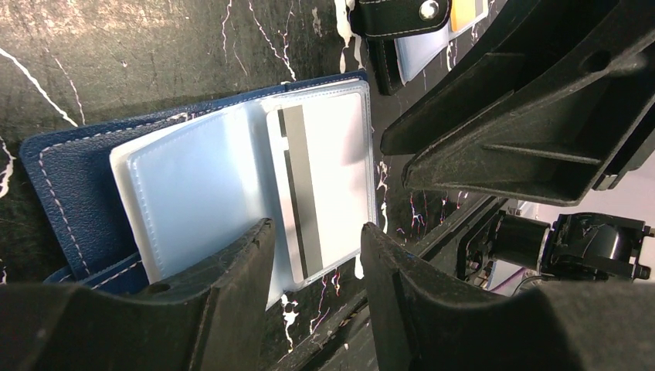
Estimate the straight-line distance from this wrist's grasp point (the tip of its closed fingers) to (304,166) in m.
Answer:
0.029

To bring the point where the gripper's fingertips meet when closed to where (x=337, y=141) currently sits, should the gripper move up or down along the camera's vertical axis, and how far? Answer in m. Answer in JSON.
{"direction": "up", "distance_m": 0.041}

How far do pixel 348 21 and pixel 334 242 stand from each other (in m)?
0.119

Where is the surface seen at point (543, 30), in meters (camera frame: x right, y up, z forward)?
(0.100, 0.071, 0.149)

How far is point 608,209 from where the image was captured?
59.2 centimetres

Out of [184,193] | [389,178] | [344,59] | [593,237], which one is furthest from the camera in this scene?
[593,237]

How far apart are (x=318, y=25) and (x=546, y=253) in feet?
1.255

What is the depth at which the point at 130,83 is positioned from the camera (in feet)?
0.361

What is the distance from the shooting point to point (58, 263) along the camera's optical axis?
0.105 m

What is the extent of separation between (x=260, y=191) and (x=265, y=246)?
0.088 feet

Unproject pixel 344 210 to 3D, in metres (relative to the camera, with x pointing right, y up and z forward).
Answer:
(0.012, -0.012, 0.177)

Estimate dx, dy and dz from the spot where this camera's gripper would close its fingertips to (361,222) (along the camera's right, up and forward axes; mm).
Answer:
(25, -1, 38)

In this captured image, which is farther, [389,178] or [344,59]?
[389,178]

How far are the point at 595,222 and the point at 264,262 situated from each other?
1.306ft

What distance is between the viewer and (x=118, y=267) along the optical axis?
10.7 centimetres

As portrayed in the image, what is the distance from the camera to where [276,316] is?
0.596ft

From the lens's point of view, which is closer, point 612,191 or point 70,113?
point 70,113

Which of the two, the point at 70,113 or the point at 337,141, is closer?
the point at 70,113

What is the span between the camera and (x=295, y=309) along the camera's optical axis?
0.630 ft

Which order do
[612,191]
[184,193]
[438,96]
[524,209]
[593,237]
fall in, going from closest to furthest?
[184,193] < [438,96] < [593,237] < [524,209] < [612,191]

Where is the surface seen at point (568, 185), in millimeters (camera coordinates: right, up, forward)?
(113, 1, 151)

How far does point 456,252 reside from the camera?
37.9 cm

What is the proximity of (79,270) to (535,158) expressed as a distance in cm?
18.5

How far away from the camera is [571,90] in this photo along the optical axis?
12.2cm

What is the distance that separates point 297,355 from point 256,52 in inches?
6.88

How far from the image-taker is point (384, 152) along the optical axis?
6.86 inches

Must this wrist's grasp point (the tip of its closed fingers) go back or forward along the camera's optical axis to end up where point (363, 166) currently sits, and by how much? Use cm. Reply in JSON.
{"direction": "forward", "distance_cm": 3.0}
